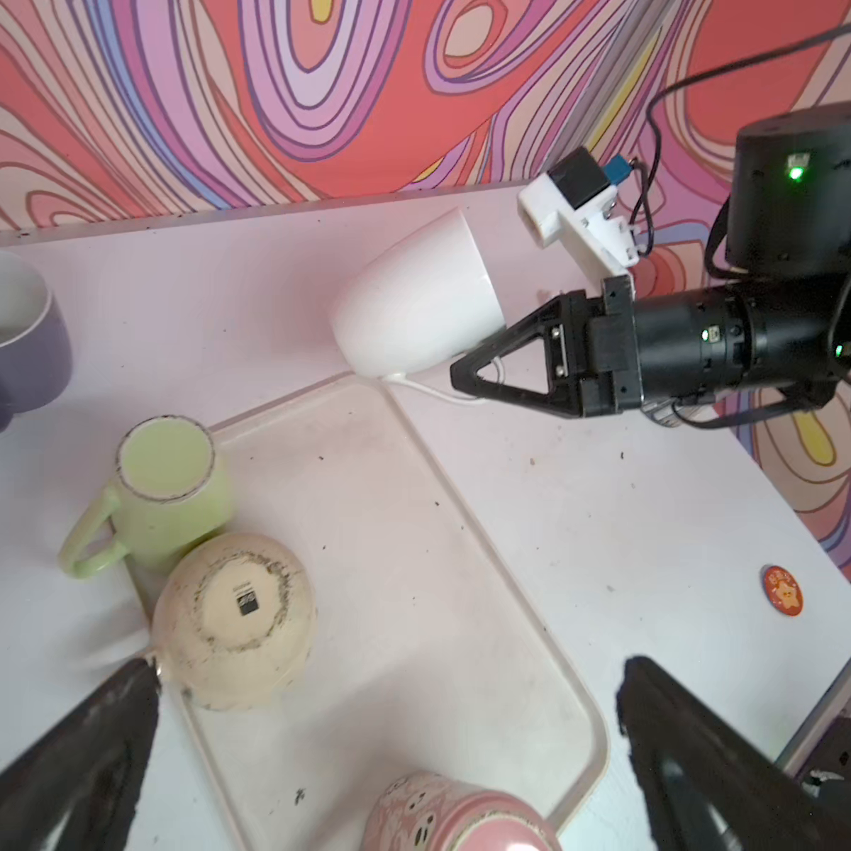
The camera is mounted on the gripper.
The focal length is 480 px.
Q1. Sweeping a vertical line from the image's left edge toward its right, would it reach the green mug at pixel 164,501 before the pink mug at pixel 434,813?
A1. Yes.

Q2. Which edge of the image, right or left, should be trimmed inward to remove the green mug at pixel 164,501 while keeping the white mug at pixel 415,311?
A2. Left.

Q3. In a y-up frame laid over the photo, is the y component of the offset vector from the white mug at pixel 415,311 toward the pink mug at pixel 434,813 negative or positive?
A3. Negative.

